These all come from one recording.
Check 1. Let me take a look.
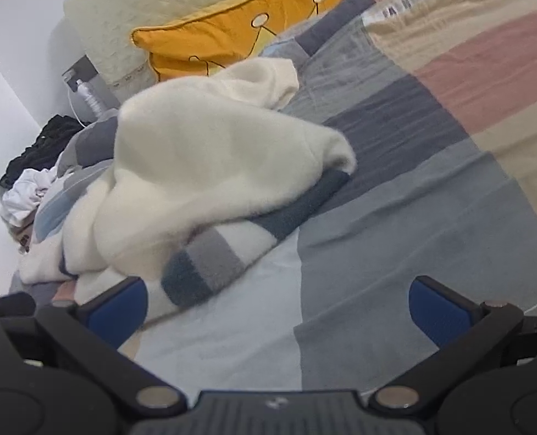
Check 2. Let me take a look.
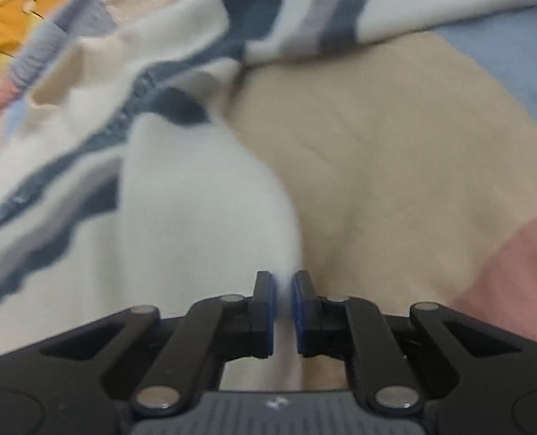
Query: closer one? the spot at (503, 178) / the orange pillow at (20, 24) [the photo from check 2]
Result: Pretty sure it's the spot at (503, 178).
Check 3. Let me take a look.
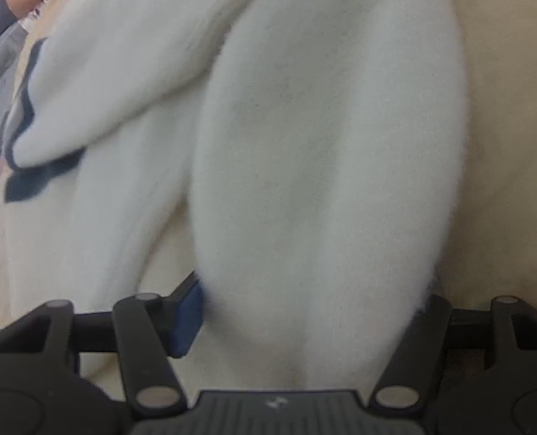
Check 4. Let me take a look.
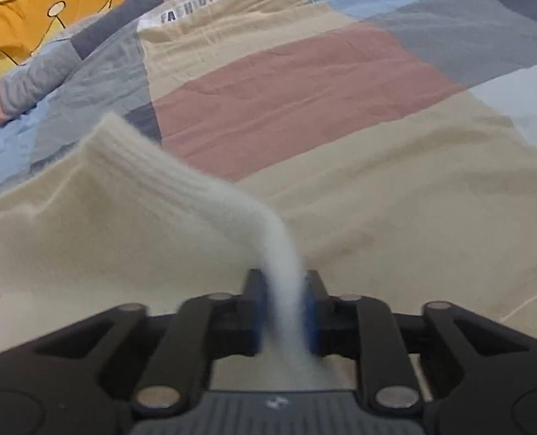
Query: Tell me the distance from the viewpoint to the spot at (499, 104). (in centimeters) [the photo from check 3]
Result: The camera is 12.4 cm from the spot at (499, 104).
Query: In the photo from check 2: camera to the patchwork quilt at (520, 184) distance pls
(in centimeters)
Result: Its depth is about 21.9 cm.
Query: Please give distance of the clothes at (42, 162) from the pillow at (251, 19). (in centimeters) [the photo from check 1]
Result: Roughly 88.3 cm in a straight line.
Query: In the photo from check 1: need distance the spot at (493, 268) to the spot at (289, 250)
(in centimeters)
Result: Just about 16.3 cm.
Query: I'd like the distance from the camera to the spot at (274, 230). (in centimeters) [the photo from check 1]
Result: It's about 34.6 cm away.
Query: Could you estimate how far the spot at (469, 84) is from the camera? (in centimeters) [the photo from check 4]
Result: 28.4 cm.
